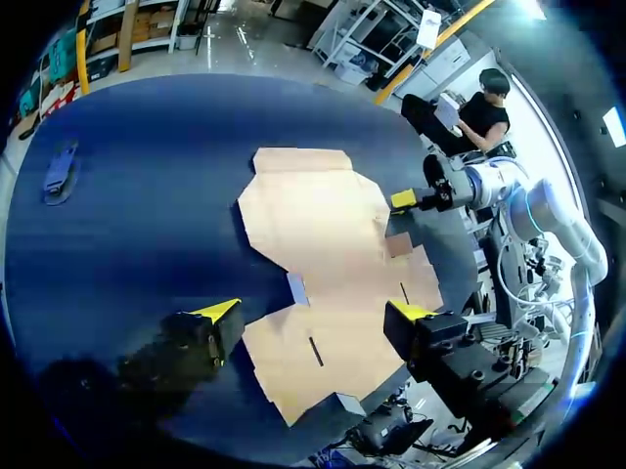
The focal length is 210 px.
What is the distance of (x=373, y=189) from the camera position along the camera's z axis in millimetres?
378

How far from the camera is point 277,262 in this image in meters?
0.239

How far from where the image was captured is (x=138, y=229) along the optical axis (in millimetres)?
171

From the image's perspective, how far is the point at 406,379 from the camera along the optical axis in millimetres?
267

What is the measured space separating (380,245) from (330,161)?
0.550ft

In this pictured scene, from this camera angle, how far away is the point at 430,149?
1451mm

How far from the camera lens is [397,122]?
0.603 m

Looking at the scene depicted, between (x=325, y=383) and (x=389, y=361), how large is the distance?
0.387ft

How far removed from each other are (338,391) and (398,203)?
323mm

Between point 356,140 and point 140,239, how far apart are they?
17.03 inches

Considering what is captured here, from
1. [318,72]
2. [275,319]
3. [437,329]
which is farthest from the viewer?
[318,72]

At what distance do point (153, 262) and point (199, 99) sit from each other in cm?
28.0

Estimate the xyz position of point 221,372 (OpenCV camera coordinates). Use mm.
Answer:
(-99, 152, 164)

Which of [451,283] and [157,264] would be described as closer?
[157,264]

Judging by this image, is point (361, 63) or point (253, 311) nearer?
point (253, 311)

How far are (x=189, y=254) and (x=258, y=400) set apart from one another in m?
0.183

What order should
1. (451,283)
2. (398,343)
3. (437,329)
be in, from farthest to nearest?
1. (451,283)
2. (398,343)
3. (437,329)

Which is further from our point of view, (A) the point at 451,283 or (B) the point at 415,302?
(A) the point at 451,283

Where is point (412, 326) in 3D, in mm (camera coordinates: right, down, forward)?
(41, 41, 73)

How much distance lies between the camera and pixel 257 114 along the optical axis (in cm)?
31.1

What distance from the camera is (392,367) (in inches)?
10.18

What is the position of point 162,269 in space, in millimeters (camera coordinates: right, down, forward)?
(-162, 42, 174)

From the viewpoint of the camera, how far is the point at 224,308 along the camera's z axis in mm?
91
